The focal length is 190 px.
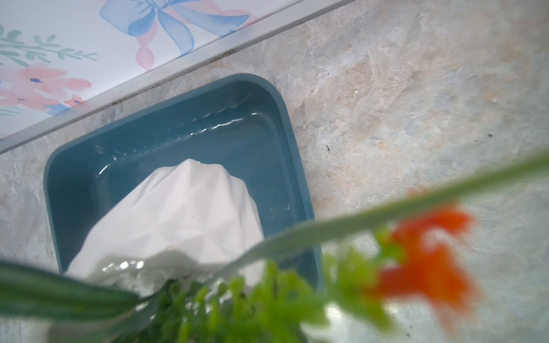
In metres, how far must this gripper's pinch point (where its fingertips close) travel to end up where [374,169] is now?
0.183

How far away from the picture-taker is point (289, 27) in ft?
0.807

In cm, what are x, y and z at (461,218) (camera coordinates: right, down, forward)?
(20.7, 4.5, 20.2)

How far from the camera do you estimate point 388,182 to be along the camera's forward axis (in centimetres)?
21.6

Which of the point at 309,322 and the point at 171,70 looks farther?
the point at 171,70

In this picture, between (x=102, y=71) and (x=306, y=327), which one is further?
(x=102, y=71)

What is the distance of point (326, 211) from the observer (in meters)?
0.230

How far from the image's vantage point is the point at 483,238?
198 millimetres

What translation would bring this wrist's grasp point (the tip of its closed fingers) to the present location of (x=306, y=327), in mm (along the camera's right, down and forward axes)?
(52, 130, 145)

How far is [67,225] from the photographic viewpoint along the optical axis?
0.865ft

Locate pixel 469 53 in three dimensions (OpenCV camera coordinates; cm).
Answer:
(21.1, -11.4, 19.8)

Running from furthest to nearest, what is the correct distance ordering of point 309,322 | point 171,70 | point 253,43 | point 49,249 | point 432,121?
point 49,249 → point 171,70 → point 253,43 → point 309,322 → point 432,121

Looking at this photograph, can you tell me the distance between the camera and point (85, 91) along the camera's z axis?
30.3 cm

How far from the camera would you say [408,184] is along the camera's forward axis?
0.694ft

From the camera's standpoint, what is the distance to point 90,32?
0.227 metres

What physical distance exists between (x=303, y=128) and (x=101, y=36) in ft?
0.880

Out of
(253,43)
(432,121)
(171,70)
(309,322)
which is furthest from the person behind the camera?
(171,70)

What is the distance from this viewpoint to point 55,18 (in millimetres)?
202

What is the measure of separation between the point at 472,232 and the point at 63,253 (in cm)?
48.4

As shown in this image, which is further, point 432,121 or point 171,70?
point 171,70

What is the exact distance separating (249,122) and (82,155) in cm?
22.5

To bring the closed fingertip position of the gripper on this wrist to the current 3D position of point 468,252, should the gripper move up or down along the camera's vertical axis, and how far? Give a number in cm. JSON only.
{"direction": "down", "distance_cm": 2.7}

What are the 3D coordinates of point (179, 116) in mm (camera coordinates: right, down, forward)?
(-105, -64, 240)

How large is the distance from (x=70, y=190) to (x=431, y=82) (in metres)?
0.471

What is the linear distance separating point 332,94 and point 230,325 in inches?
9.07

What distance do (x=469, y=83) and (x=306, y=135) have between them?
6.67 inches

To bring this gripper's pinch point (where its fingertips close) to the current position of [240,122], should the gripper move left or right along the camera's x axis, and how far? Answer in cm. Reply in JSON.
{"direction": "left", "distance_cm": 3.2}
